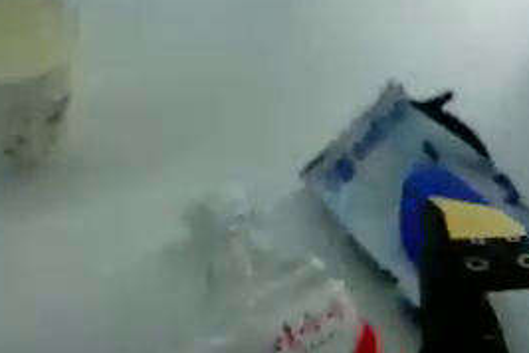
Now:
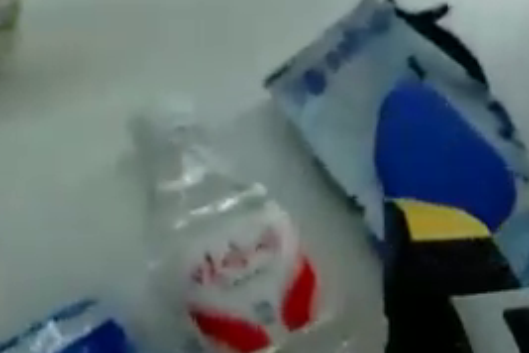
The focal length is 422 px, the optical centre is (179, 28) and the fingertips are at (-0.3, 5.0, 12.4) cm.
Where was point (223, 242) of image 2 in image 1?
[299, 313]
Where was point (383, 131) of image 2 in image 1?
[406, 210]
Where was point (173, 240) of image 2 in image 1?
[244, 316]
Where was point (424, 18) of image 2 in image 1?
[433, 105]
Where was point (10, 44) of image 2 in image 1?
[55, 135]
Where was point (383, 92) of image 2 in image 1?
[403, 175]
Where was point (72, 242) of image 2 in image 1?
[130, 327]
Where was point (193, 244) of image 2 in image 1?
[269, 317]
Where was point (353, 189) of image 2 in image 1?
[386, 263]
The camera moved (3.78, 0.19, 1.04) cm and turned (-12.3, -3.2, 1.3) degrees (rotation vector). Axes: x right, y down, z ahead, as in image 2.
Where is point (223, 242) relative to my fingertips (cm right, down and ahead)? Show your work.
Match in image 1: (299, 313)
Lens distortion: too large to triangulate
Depth by eye ≈ 13.1 cm
Right of the camera ≈ 1.5 cm
Down from the camera ≈ 7.4 cm
Offset = (right, down, depth) - fingertips = (1.5, 7.4, 13.1) - (-0.3, 5.0, 12.4) = (1.8, 2.4, 0.7) cm
If I closed now, would that point be between the fingertips? no
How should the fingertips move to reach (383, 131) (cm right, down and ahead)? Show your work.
Match in image 1: (406, 210)
Lens distortion: too large to triangulate
Depth by eye ≈ 20.6 cm
Right of the camera ≈ 11.1 cm
Down from the camera ≈ 5.6 cm
Offset = (right, down, depth) - fingertips = (11.1, 5.6, 20.6) - (-0.3, 5.0, 12.4) = (11.4, 0.6, 8.2) cm
If I closed now, would that point be between the fingertips? no
